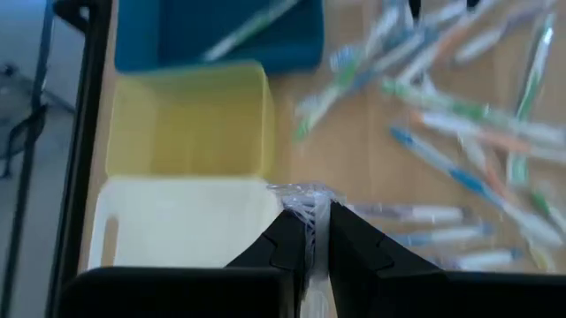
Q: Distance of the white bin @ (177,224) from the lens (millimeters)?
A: The white bin @ (177,224) appears at a camera distance of 354 mm.
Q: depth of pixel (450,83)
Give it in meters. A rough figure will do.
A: The range from the camera to pixel (450,83) is 0.32 m.
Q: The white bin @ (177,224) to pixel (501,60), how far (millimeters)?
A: The 3D distance between the white bin @ (177,224) and pixel (501,60) comes to 424 mm.
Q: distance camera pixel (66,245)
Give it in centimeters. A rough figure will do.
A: Pixel (66,245) has a depth from the camera of 37 cm.
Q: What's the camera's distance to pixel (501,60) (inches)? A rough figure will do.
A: Looking through the camera, pixel (501,60) is about 12 in away.
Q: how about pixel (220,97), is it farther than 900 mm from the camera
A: No.
